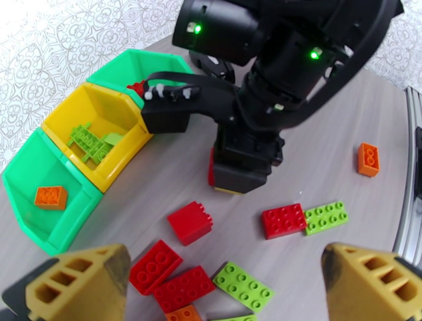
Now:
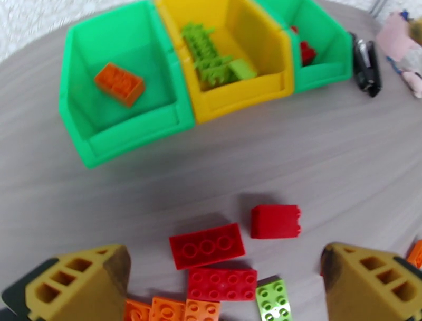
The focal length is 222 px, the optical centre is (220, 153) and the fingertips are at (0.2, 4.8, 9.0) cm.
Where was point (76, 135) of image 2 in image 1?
[38, 241]
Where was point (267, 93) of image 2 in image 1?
[136, 143]
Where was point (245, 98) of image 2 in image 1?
[122, 156]
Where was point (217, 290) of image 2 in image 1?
[179, 294]
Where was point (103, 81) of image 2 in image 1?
[40, 201]
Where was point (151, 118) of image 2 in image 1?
[74, 205]
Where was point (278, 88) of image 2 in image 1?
[143, 134]
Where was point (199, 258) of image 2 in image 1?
[152, 278]
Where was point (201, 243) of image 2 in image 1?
[147, 267]
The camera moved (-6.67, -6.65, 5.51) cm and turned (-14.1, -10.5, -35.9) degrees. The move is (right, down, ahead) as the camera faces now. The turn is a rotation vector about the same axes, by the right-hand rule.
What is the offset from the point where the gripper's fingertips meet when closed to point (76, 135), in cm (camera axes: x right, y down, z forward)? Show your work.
Same point in image 1: (38, 241)
Lens distortion: too large to triangulate
Estimated depth ≈ 17.0 cm
Right of the camera ≈ -13.5 cm
Down from the camera ≈ -1.6 cm
From the fingertips = (right, down, depth) - fingertips = (-13.5, -1.6, 17.0) - (0.2, 4.8, 9.0) = (-13.7, -6.4, 8.0) cm
Is that point where the fingertips would close? no
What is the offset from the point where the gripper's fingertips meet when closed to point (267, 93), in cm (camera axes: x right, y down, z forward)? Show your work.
Same point in image 1: (136, 143)
Lens distortion: too large to triangulate
Estimated depth ≈ 23.0 cm
Right of the camera ≈ 5.1 cm
Down from the camera ≈ -6.5 cm
From the fingertips = (right, down, depth) - fingertips = (5.1, -6.5, 23.0) - (0.2, 4.8, 9.0) = (4.9, -11.3, 14.0) cm
Is that point where the fingertips would close? no
